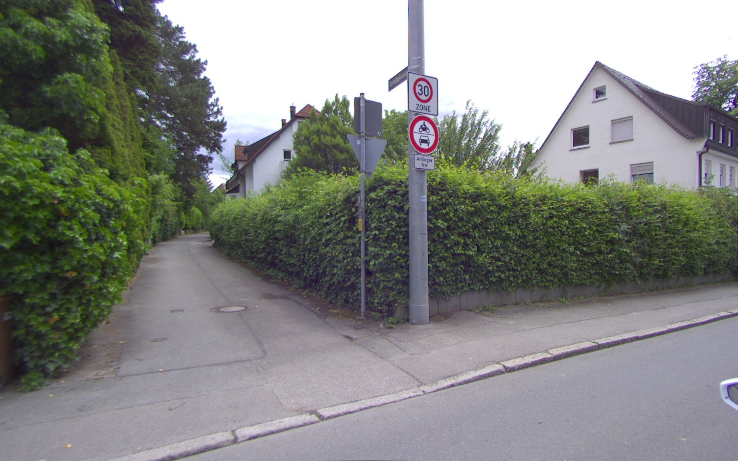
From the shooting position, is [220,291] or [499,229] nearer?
[499,229]

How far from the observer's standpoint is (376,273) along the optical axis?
625cm

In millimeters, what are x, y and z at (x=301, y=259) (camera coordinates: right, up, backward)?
(-1722, -614, -9232)

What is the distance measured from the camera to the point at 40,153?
12.1 ft

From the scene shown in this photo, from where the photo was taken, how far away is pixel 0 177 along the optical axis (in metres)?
3.24

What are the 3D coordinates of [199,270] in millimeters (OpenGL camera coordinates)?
(-5517, -1141, -12088)

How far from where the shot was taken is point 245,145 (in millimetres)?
34723

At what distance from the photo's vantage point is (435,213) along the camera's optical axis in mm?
6495

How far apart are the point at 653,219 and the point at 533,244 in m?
4.77

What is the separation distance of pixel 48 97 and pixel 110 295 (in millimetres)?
2190

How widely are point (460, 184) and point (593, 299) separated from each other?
431cm

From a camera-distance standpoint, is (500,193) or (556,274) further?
(556,274)

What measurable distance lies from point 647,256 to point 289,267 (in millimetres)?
9577

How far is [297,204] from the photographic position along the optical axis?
9.15 metres

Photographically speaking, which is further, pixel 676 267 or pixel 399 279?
pixel 676 267

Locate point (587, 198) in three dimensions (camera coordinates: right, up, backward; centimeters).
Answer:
(494, 77, -866)

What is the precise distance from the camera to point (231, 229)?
640 inches

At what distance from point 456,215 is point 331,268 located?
244cm

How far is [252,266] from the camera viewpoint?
528 inches

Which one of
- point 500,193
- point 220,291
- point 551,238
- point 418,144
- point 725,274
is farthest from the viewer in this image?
point 725,274

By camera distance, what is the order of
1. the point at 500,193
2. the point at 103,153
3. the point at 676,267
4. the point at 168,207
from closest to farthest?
the point at 103,153 → the point at 500,193 → the point at 676,267 → the point at 168,207

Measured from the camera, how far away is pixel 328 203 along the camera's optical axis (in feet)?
23.8

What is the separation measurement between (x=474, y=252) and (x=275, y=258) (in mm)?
6373
